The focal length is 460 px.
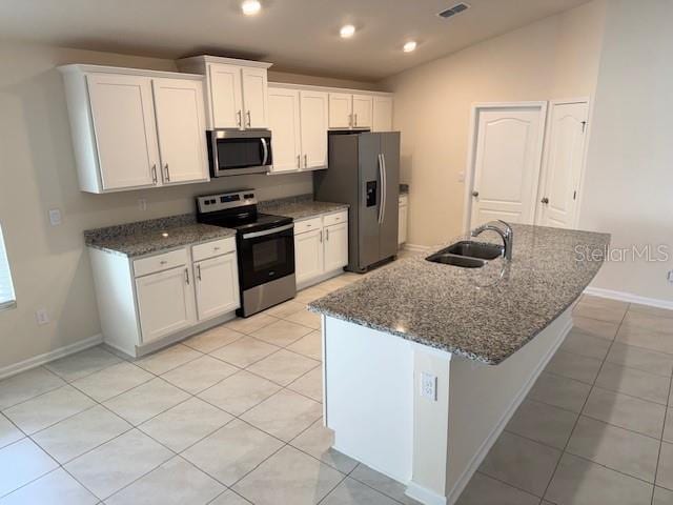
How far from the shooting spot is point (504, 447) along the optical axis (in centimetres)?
256

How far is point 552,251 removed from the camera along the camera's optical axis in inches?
123

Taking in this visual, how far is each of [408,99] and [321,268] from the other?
9.00ft

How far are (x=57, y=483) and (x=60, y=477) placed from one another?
42 millimetres

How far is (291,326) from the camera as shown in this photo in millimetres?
4172

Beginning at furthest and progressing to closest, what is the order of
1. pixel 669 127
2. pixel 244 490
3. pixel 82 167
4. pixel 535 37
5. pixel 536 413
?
pixel 535 37
pixel 669 127
pixel 82 167
pixel 536 413
pixel 244 490

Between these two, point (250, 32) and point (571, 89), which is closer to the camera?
point (250, 32)

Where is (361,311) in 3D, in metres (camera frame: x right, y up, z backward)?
(0.12, -0.28, -2.17)

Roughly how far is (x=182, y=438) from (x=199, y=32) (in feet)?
9.51

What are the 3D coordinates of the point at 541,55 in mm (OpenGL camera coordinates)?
(2284, 2201, -5121)

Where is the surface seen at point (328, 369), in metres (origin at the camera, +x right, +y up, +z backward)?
(-0.04, -0.62, -2.44)

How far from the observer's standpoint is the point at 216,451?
2559 mm

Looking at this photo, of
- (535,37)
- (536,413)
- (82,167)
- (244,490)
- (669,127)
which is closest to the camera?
(244,490)

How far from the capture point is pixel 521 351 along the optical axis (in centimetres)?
285

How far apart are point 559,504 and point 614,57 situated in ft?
13.2

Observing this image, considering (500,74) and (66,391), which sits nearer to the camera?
(66,391)

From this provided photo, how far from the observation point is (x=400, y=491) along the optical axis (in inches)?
88.7

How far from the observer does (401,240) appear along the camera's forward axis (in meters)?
6.62

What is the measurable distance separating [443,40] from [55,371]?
16.3 ft

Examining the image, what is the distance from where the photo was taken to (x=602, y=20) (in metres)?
4.31

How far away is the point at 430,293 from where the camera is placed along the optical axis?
2.39 m

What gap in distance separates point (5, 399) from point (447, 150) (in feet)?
17.3

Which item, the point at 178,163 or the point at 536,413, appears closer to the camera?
the point at 536,413
